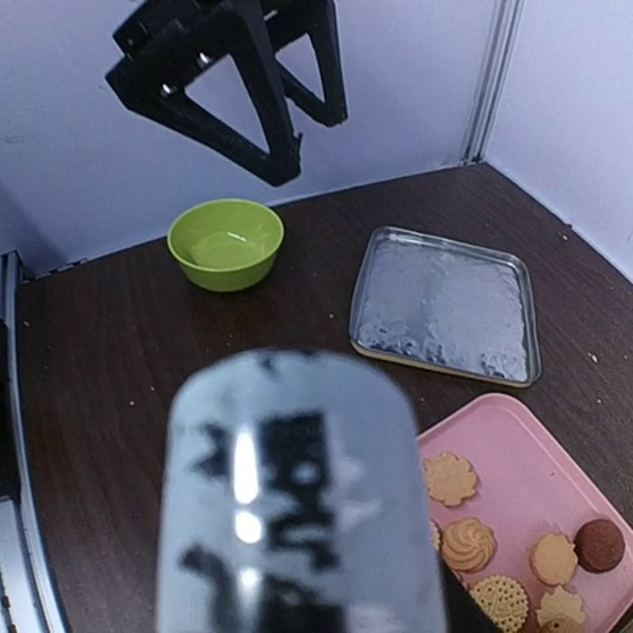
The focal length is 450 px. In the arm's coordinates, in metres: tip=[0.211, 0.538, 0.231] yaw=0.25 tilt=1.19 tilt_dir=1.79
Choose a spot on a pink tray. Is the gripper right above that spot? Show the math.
Pink tray: pixel (534, 493)
Spot straight below the gripper: (304, 626)
Offset right in the picture ≈ 0.181 m
Offset up in the picture ≈ 0.088 m
Picture right, in the arm's axes = (cos(yaw), sin(yaw)) = (cos(0.25), sin(0.25)) = (0.969, 0.247)
Picture up, in the arm's axes = (-sin(yaw), cos(yaw)) = (-0.247, 0.969)
Move = offset right * picture right + offset up * picture up = 0.181 * (0.969, 0.247) + 0.088 * (-0.247, 0.969) = (0.154, 0.130) m
Target = tip + move = (0.211, 0.538) + (0.154, 0.130) = (0.365, 0.668) m
Distance to move = sqrt(0.154^2 + 0.130^2) = 0.202 m
Lined up (within 0.02 m)? 0.202 >= 0.02, so no
